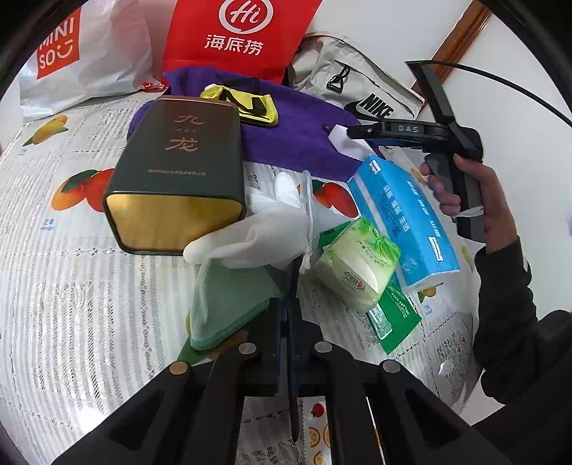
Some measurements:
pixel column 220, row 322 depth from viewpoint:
4.8 inches
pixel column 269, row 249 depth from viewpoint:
3.9 inches
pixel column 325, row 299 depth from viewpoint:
6.7 inches
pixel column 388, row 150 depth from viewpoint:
18.1 inches
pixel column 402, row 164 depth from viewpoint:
17.7 inches
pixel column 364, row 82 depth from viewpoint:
12.7 inches
